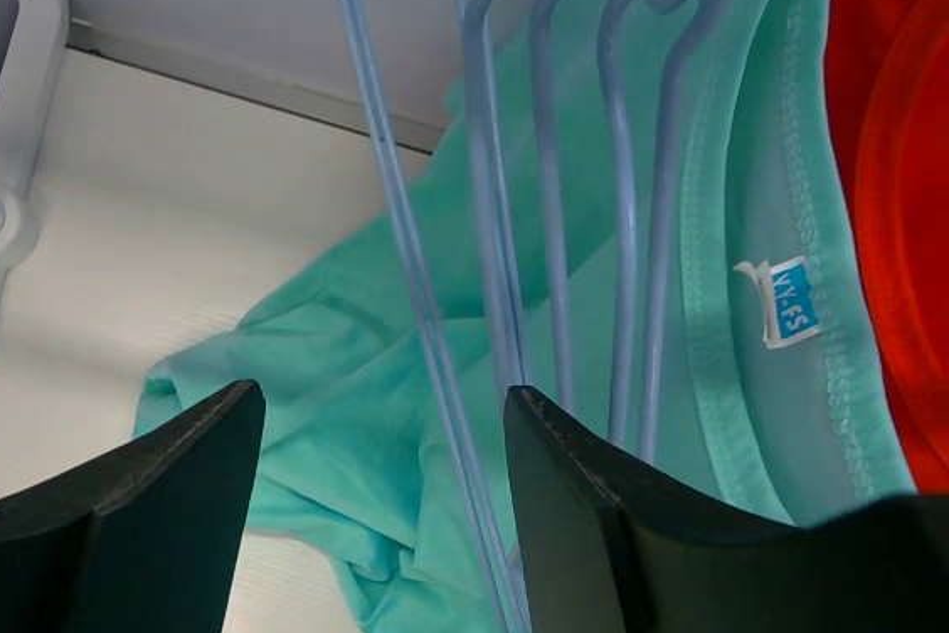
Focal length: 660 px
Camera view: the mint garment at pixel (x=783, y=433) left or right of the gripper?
Right
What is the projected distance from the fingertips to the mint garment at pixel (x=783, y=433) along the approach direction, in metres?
0.013 metres
